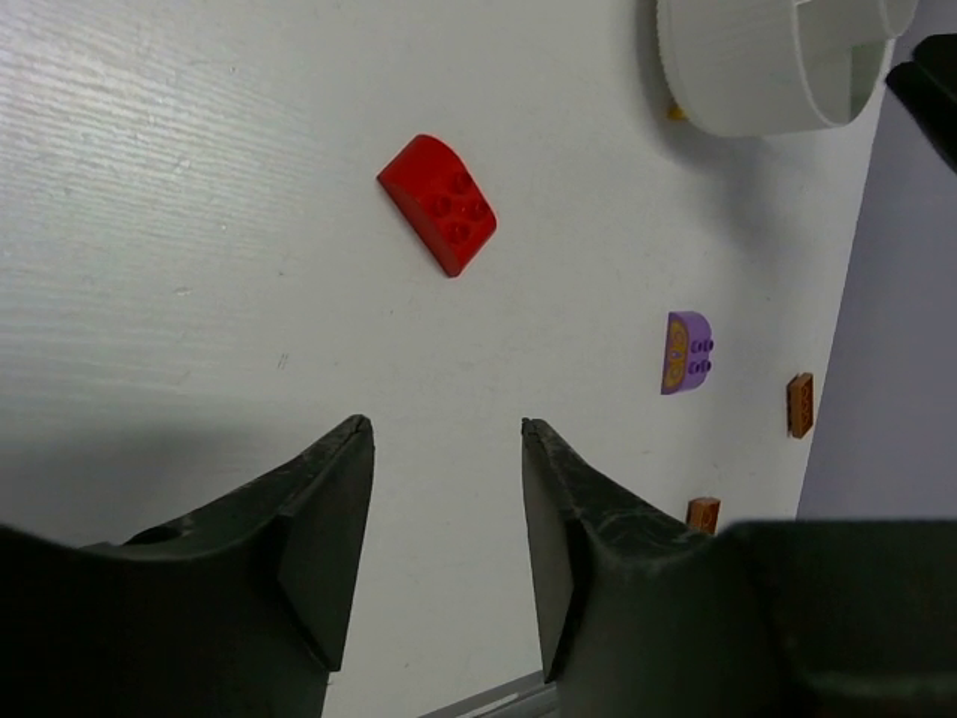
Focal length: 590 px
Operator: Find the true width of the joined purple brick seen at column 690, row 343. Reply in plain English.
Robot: 3.4 centimetres or so.
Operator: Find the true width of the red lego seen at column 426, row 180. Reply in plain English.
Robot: 3.5 centimetres or so.
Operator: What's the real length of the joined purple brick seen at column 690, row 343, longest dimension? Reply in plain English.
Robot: Roughly 6.0 centimetres at its longest.
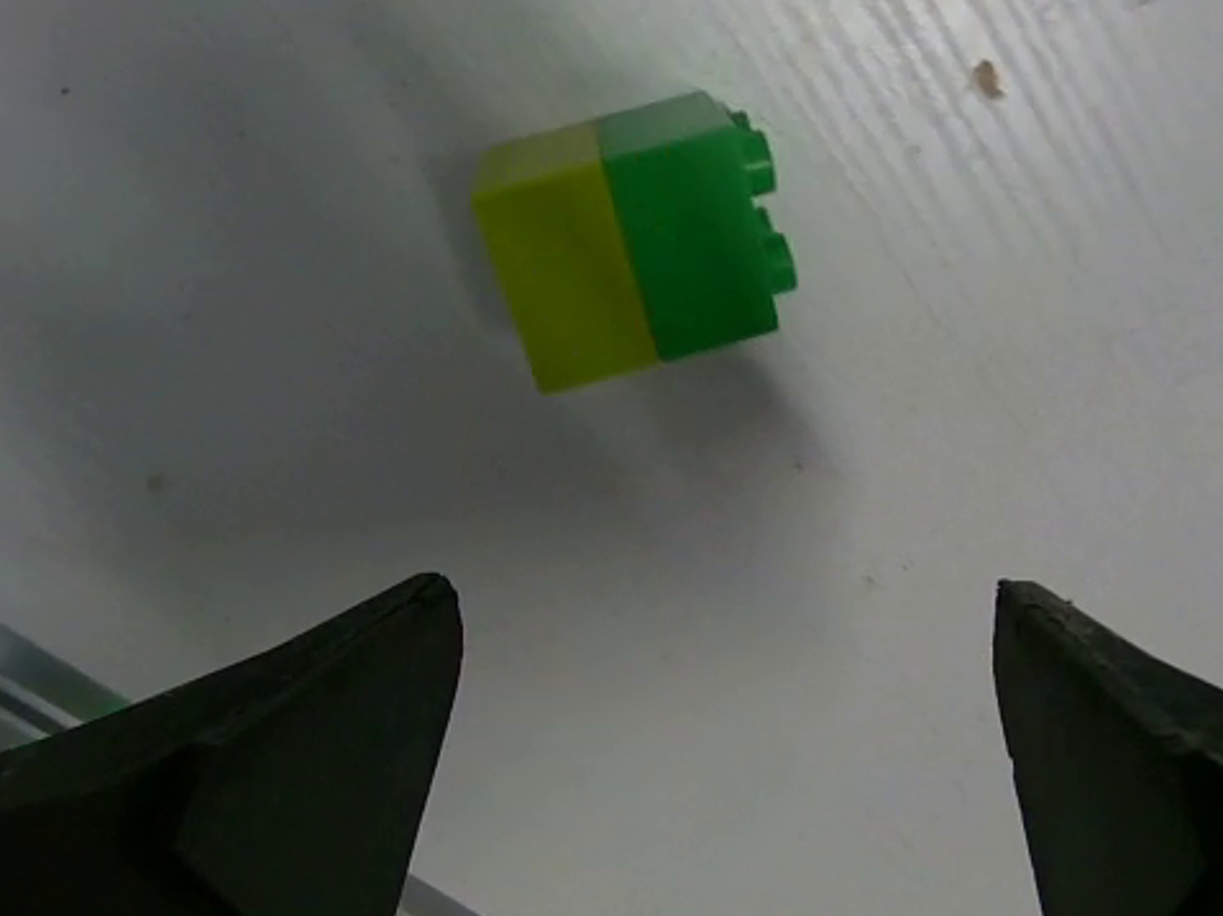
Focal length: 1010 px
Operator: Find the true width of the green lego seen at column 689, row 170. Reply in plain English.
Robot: 1.9 centimetres or so.
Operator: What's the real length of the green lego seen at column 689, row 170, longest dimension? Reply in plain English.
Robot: Roughly 3.9 centimetres at its longest.
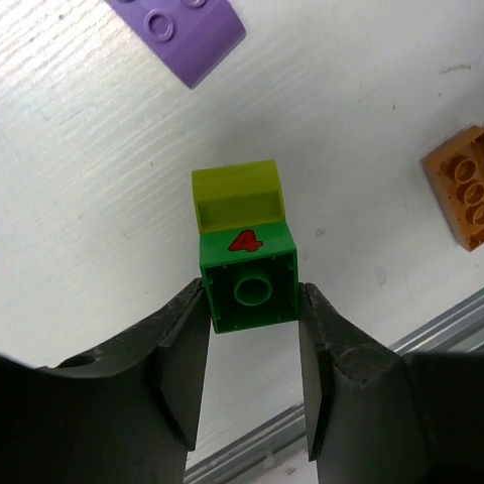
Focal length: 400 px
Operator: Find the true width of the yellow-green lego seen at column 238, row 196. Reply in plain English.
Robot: 3.1 centimetres or so.
